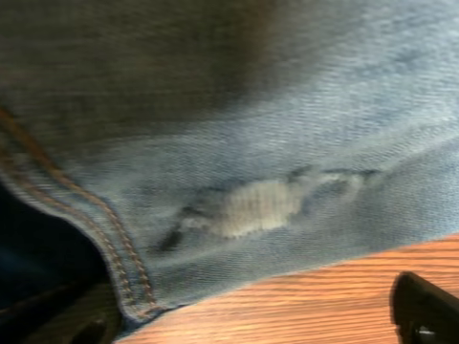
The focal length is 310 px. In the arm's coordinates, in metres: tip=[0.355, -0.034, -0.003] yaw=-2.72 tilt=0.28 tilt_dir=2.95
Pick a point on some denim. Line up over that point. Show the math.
Denim: at (140, 104)
Going straight down, the gripper lands at: (248, 253)
Error right in the image ≈ -0.025 m
Error up in the image ≈ 0.053 m
Image right, in the arm's axes = (cos(yaw), sin(yaw)) = (cos(-2.72), sin(-2.72)) = (-0.912, -0.409)
Image up, in the arm's axes = (-sin(yaw), cos(yaw)) = (0.409, -0.912)
Move = error right · image right + error up · image up = -0.025 · (-0.912, -0.409) + 0.053 · (0.409, -0.912) = (0.044, -0.038) m
New position = tip + move = (0.355, -0.034) + (0.044, -0.038) = (0.399, -0.072) m
Distance to move = √(0.044² + (-0.038)²) = 0.058 m
Already lined up (within 0.02 m)? 0.058 ≥ 0.02, so no
